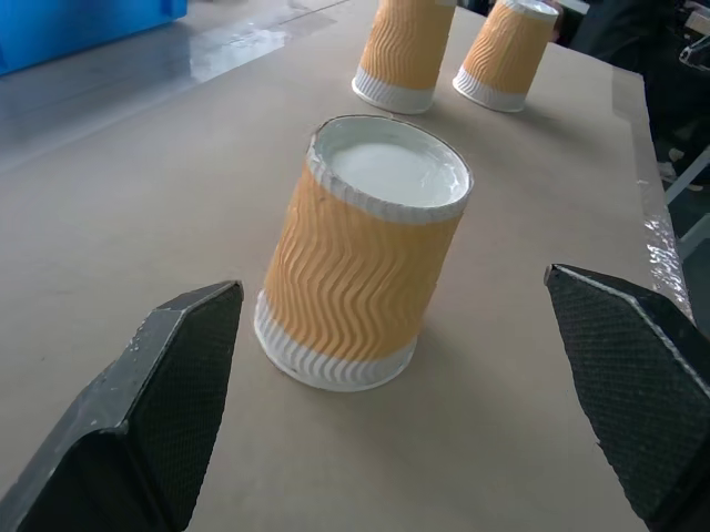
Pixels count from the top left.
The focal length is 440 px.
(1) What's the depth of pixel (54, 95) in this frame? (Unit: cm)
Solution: 27 cm
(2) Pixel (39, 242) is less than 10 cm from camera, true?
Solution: no
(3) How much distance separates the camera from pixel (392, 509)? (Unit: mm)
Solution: 145 mm
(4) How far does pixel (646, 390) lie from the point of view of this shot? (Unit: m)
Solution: 0.07 m
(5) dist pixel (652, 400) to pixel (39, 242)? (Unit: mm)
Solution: 222 mm
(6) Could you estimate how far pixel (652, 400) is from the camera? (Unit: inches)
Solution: 3 in
